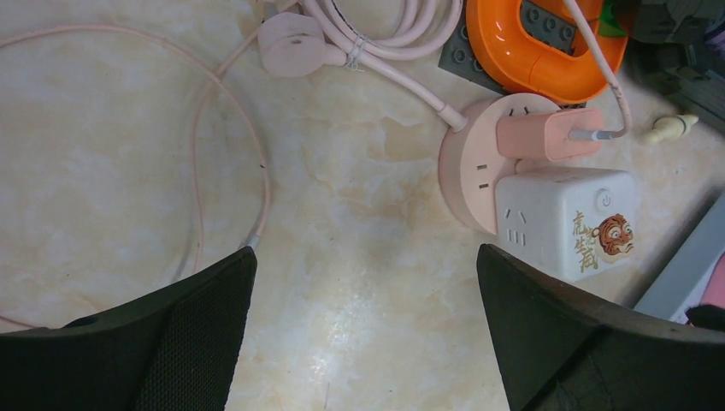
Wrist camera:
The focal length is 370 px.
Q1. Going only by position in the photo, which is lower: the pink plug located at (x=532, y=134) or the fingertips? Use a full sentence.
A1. The fingertips are lower in the photo.

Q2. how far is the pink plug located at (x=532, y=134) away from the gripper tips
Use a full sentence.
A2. The distance separating the pink plug located at (x=532, y=134) from the fingertips is 127 mm.

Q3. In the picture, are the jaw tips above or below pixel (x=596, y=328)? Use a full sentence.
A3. In the picture, the jaw tips are above pixel (x=596, y=328).

